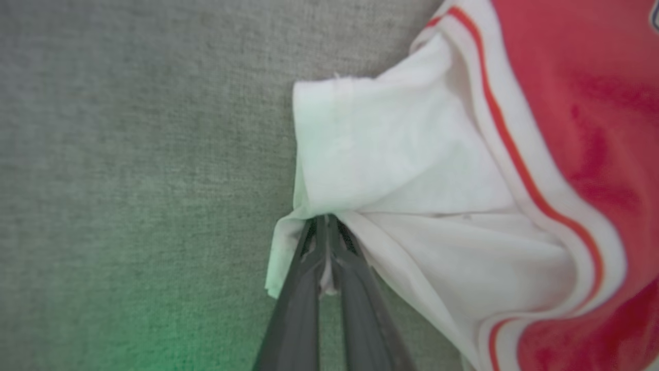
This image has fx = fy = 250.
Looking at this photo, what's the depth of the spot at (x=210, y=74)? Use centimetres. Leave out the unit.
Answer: 7.5
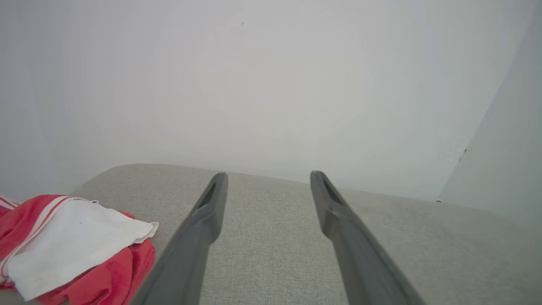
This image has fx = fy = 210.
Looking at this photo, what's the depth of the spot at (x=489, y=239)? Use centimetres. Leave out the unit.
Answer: 34.4
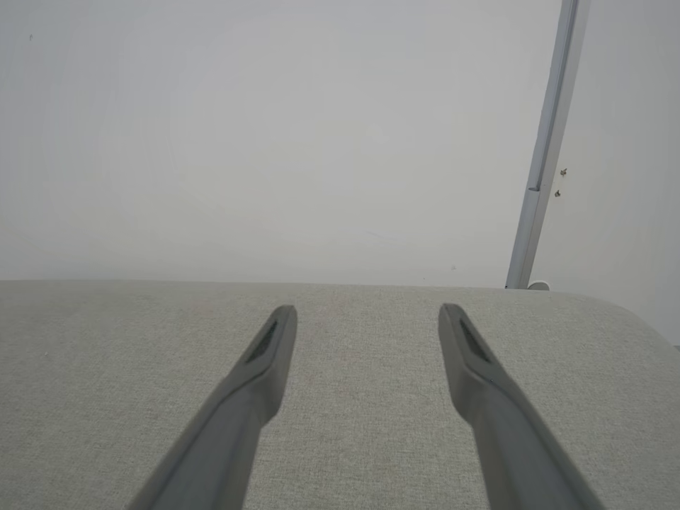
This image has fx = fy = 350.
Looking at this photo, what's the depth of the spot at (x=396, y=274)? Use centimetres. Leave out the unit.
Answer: 66.0
